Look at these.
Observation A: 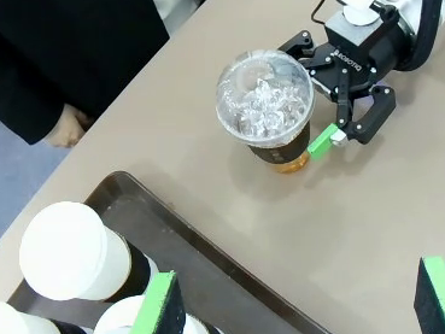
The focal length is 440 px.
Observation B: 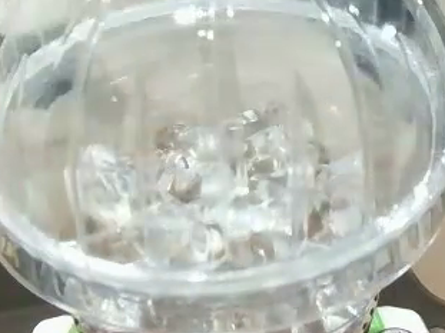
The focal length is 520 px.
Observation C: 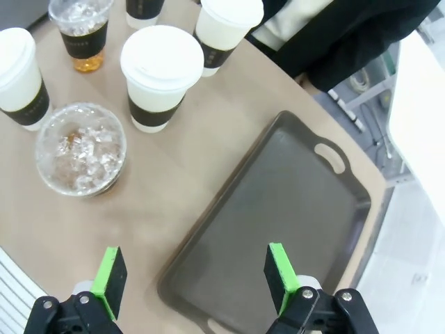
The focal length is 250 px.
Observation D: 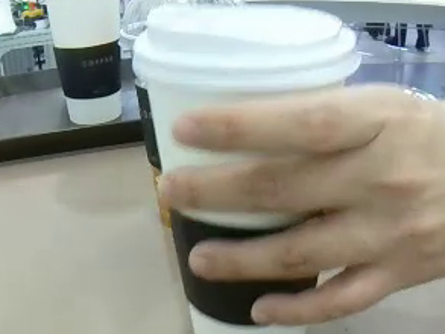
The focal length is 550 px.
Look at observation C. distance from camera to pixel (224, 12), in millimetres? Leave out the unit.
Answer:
278
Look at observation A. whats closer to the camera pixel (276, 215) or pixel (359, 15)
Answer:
pixel (359, 15)
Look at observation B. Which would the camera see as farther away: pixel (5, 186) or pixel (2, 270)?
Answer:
pixel (2, 270)
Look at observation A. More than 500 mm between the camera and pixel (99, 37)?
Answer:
yes
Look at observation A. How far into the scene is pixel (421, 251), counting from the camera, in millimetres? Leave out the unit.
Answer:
443
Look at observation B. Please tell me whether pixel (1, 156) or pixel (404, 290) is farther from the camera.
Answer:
pixel (404, 290)
